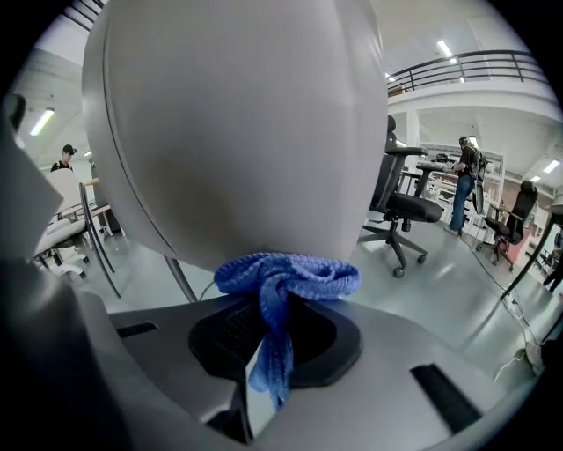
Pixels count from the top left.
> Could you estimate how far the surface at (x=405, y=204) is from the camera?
Around 633 mm.
